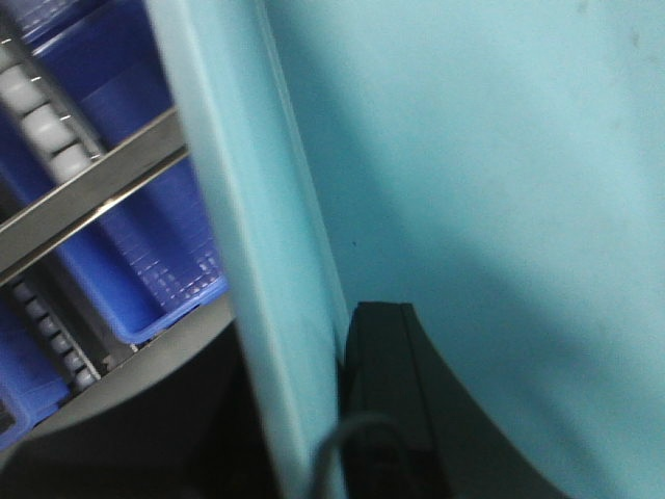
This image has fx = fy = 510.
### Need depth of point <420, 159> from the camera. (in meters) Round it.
Point <420, 159> sits about 0.15 m away.

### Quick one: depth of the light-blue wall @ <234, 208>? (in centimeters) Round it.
It's roughly 7 cm from the lens.

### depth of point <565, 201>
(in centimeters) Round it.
About 16 cm.

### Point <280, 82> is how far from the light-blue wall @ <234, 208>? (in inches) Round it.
Approximately 3 in.

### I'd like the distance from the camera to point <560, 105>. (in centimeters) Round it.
Estimated at 16 cm.

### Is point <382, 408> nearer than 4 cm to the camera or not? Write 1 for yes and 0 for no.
0

